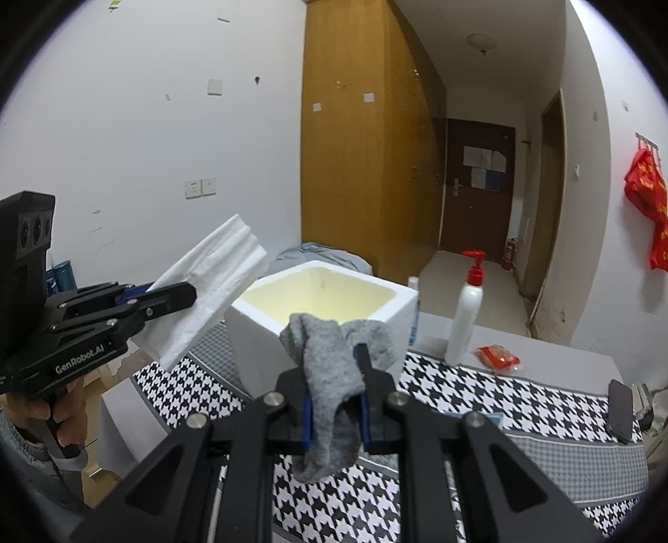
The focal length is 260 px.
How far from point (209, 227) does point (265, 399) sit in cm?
125.7

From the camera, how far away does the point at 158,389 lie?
0.322m

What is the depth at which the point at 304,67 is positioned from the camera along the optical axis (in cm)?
126.8

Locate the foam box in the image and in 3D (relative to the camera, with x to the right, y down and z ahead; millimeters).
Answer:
(261, 348), at (-75, 66, 250)

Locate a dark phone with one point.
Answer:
[622,412]

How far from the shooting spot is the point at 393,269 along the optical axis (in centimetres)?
186.0

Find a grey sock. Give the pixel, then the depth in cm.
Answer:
(334, 376), 8.1 cm

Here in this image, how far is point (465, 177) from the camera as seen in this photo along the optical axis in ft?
10.246

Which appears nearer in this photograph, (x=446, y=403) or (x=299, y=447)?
(x=299, y=447)

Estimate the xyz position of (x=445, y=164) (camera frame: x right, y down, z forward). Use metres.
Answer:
(1.628, -1.758, 3.208)

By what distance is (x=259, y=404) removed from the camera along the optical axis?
0.246 feet

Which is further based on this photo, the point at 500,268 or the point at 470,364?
the point at 500,268

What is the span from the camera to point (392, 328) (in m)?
0.263

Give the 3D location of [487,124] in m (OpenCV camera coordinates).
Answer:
(2.166, -2.268, 2.629)

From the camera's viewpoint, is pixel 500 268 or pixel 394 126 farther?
pixel 500 268

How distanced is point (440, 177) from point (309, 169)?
222.9 centimetres

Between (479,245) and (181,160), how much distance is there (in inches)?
148.22

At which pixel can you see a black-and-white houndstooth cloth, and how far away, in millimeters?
(480,393), 334 millimeters

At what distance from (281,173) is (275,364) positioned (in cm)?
146.8

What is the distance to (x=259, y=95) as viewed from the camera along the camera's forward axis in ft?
3.649

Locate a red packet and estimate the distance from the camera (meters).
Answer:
(499, 358), 0.371 meters

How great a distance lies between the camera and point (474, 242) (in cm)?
339.0
